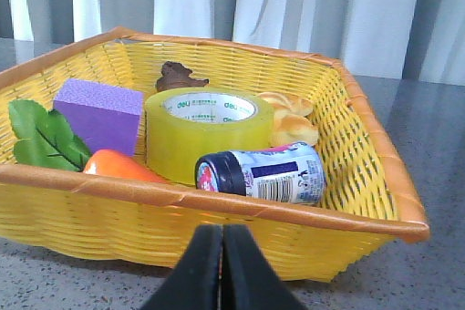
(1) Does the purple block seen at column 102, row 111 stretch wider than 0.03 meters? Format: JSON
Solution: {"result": true}
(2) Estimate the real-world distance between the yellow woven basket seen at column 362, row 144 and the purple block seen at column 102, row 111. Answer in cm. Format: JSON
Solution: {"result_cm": 19}
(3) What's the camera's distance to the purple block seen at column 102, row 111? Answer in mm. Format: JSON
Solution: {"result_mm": 319}
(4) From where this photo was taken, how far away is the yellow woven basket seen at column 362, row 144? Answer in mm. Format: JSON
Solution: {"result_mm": 329}
